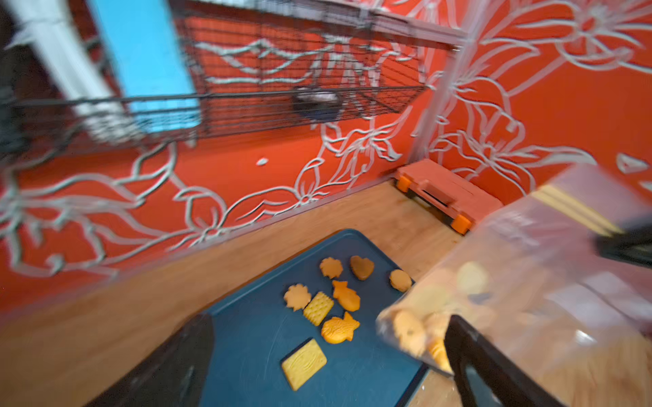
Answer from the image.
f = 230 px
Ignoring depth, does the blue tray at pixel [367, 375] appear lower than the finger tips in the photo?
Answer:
Yes.
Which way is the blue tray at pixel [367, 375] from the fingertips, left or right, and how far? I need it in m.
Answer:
Right by 0.054 metres.
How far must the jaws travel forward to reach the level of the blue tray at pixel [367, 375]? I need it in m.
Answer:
Approximately 0.121 metres.
